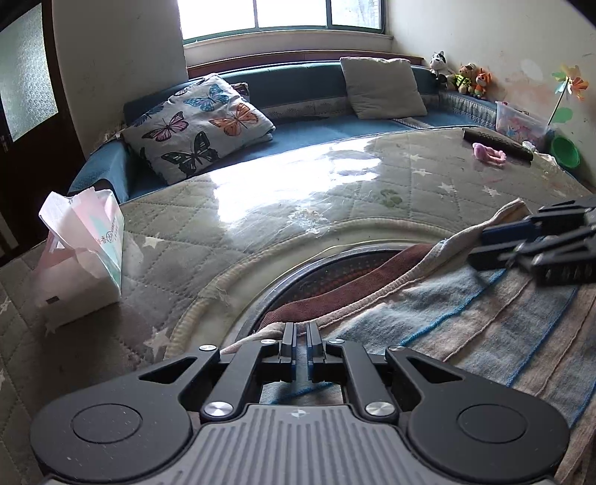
Which of these two is further from the camera: pixel [526, 155], pixel [148, 184]? Reply in plain English.
Probably pixel [148, 184].
More than 0.9 meters between the camera and pixel [383, 79]?
yes
Where along the depth axis is pixel [481, 59], counting from the camera? No need to be exact. Reply in plain English.
Estimated at 1.4 meters.
If I drew a straight line from pixel [148, 184] to pixel [350, 59], how long would it be? No need to be exact. Reply in plain English.
It comes to 1.5 meters.
Depth to pixel [303, 312], please. No need to be exact. Reply in plain English.
Somewhere near 0.2 meters.
Estimate the distance from the camera to pixel [85, 152]. No need to be exact. Reply in plain English.
Around 1.2 meters.
How far is pixel [350, 59] from me, looking through this camera? No need to be exact. Reply in plain English.
1.5 meters.
